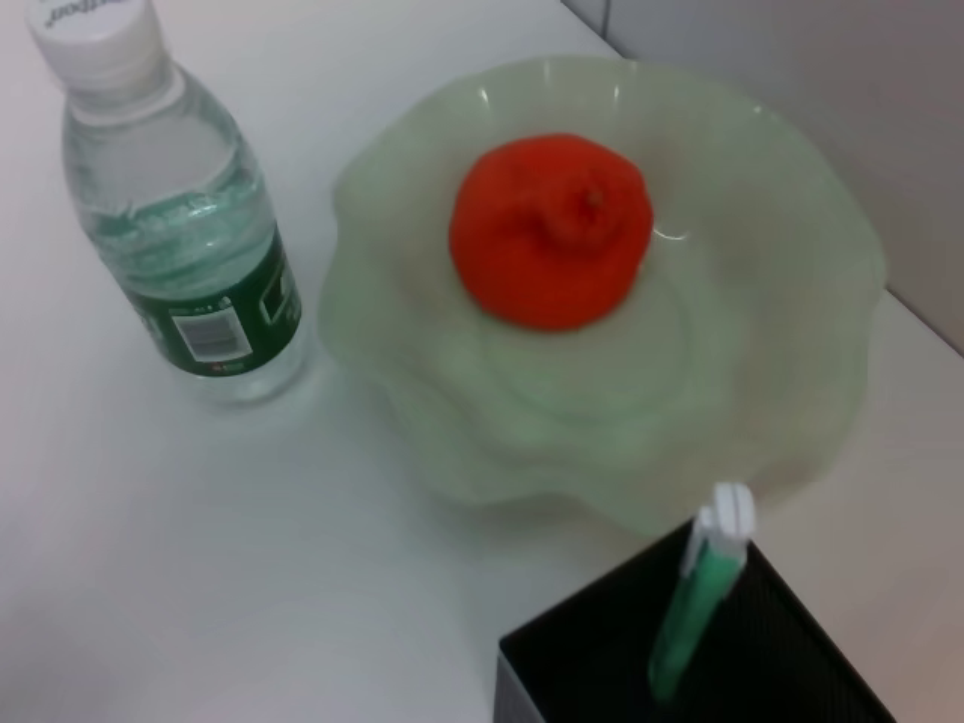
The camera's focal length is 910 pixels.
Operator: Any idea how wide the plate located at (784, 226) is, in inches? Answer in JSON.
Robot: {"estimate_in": 8.0}
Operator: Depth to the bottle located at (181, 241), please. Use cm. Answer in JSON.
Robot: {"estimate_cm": 28.9}
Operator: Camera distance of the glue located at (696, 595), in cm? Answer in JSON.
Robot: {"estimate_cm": 23.9}
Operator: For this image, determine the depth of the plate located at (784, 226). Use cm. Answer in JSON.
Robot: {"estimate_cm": 37.7}
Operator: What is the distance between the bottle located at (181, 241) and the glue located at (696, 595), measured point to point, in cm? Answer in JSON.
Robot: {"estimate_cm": 18.8}
